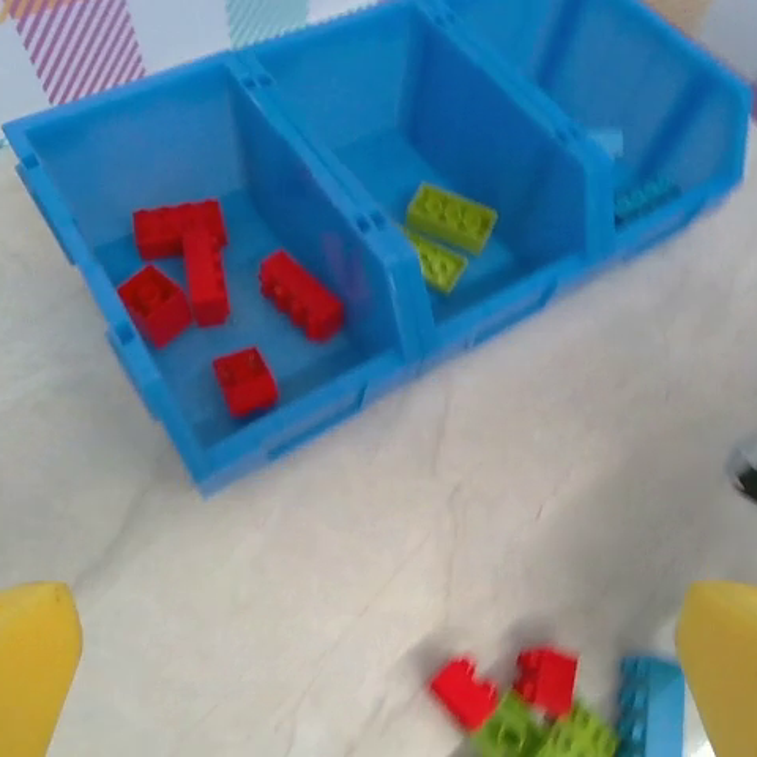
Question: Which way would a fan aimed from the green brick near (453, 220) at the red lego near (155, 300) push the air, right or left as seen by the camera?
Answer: Left

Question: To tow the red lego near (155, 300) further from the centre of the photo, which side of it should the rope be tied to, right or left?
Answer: Left

